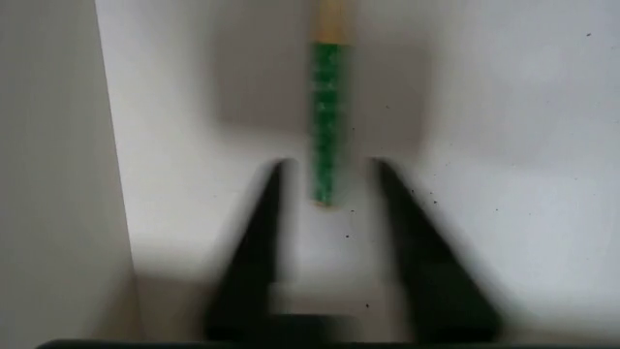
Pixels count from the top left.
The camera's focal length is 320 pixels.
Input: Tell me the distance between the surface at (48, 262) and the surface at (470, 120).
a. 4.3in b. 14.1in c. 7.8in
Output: c
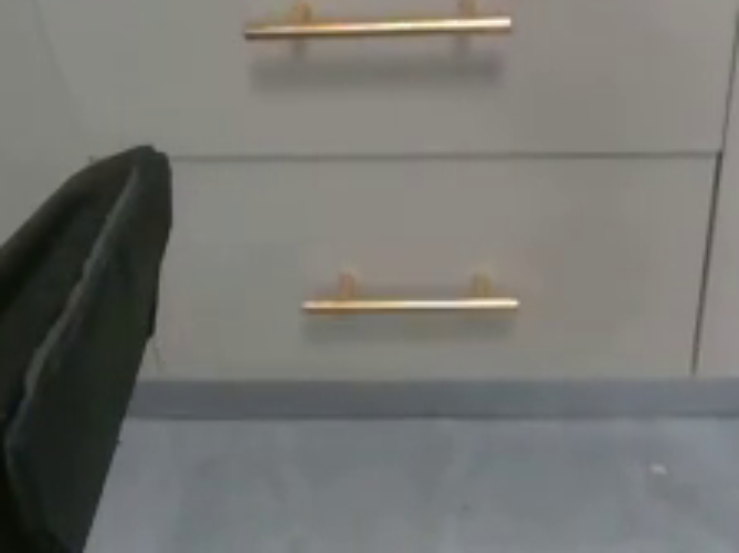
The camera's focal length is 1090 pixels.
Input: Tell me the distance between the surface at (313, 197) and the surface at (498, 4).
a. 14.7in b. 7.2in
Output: b
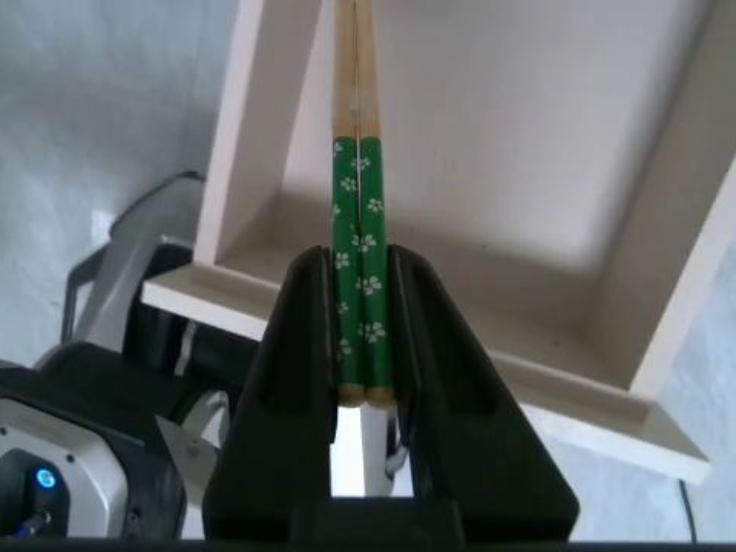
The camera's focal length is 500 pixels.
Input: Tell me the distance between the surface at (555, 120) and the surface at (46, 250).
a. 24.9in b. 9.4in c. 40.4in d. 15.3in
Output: c
